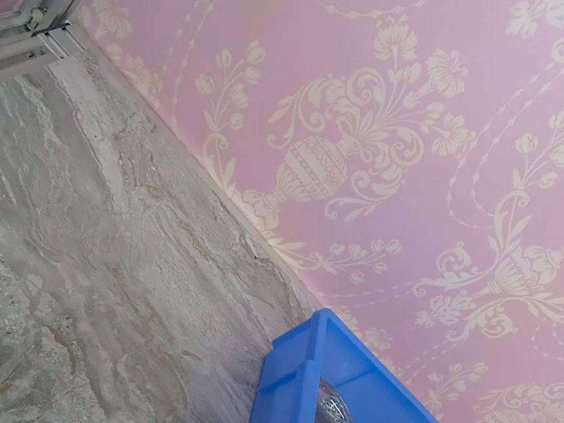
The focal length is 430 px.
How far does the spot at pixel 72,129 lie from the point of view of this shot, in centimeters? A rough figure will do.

About 46 cm.

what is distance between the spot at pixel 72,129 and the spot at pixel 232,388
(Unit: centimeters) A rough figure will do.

About 29 cm.

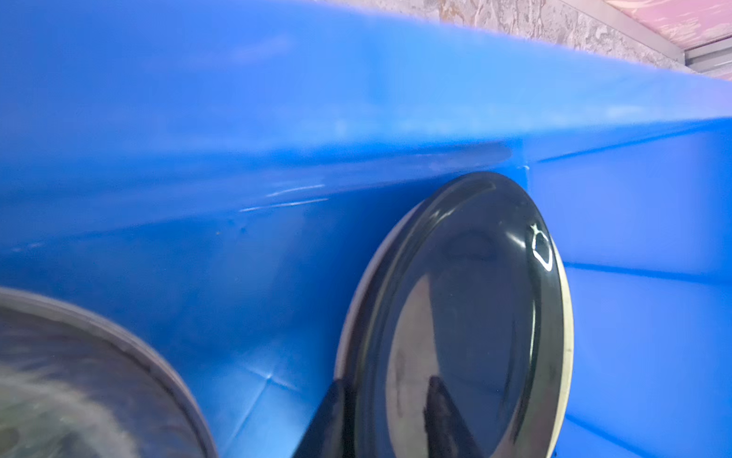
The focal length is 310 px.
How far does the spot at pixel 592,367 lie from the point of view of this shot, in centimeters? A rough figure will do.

About 18 cm.

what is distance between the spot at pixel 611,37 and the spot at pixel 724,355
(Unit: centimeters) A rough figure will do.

About 26 cm.

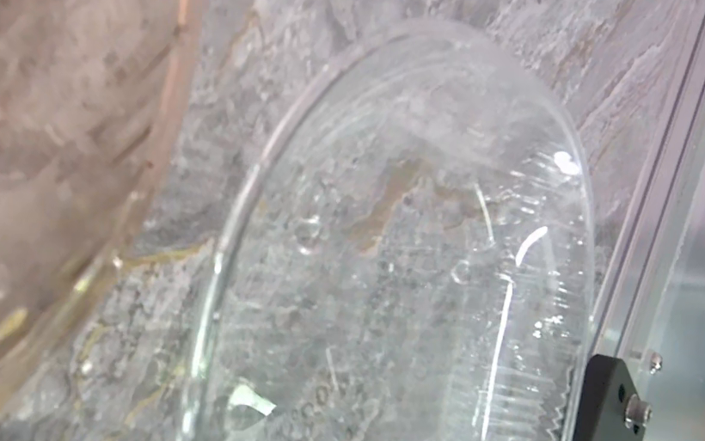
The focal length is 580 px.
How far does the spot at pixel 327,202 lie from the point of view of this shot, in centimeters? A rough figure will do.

About 12 cm.

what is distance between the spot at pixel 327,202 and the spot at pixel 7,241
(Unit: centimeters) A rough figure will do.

About 7 cm.

